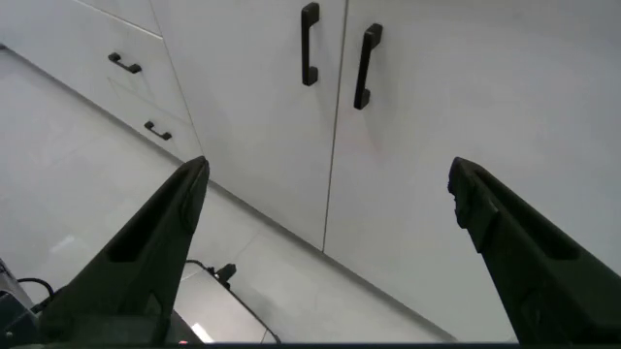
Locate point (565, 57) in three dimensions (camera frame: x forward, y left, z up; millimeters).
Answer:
(249, -204, 93)

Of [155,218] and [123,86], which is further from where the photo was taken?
[123,86]

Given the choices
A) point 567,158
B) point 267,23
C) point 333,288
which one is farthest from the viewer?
point 333,288

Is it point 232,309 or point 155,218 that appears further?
point 232,309

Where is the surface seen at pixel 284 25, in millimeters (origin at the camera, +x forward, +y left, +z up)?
(413, 30, 195)

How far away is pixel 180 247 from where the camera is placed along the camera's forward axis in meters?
0.102

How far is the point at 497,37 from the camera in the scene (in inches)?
10.58

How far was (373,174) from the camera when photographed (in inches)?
19.37

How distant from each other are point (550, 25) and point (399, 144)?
0.203 meters

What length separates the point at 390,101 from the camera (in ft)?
1.255

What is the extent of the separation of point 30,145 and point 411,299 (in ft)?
4.587

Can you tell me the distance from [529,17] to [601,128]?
4.43 inches

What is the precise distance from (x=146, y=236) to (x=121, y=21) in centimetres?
76.4

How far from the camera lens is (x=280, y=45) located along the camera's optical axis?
0.440 metres

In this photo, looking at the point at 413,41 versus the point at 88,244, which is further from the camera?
the point at 88,244

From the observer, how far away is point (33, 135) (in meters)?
1.206

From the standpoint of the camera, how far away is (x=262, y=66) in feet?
1.627

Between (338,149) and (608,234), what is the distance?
0.334 meters

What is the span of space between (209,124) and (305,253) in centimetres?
42.9

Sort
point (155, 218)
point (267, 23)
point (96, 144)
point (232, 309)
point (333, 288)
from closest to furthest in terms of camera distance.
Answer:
point (155, 218) < point (267, 23) < point (232, 309) < point (333, 288) < point (96, 144)

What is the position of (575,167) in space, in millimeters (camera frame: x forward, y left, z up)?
(296, -253, 8)

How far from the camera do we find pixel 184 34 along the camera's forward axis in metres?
0.576

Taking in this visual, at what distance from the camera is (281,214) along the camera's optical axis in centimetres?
82.6
